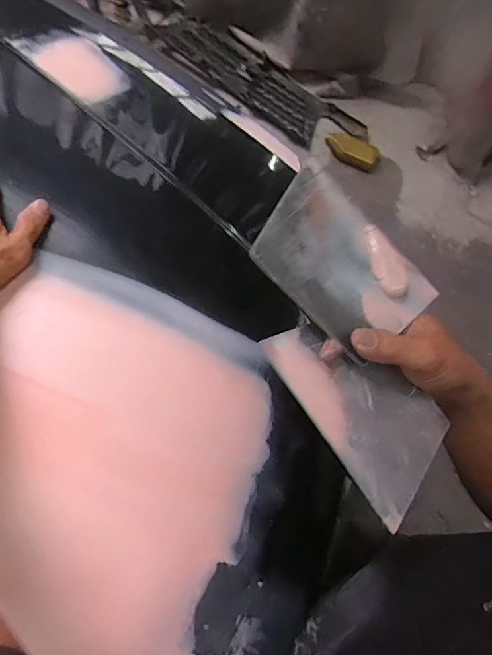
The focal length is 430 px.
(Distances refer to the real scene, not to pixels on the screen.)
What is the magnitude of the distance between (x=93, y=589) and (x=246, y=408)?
19.2 cm

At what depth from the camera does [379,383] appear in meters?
0.313

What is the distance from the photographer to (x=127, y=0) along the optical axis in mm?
1984

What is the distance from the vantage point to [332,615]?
383mm

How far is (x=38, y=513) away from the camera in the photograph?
1.140 feet

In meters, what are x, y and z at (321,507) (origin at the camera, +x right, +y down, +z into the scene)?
(0.075, 0.180, 0.427)

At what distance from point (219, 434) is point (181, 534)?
0.090 meters

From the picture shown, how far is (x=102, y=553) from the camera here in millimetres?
351

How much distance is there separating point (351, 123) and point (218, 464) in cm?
183.4

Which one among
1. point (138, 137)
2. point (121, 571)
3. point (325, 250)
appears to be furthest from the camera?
point (138, 137)

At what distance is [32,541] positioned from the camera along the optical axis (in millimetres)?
340

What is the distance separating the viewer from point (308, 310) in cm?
29.1

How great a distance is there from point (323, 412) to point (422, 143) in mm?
1875

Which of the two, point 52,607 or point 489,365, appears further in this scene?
point 489,365

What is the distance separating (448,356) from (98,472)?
29.9 centimetres

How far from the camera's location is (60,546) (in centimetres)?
34.5

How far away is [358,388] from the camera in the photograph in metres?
0.305

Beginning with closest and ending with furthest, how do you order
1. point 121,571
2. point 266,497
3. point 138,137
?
point 121,571 < point 266,497 < point 138,137

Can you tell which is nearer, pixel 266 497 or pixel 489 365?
pixel 266 497

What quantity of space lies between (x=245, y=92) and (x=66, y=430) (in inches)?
71.78

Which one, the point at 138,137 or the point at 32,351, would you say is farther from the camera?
the point at 138,137

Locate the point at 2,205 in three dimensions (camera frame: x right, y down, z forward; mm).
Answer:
(-232, -116, 408)

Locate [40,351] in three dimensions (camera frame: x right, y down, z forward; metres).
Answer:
(-0.181, 0.021, 0.376)
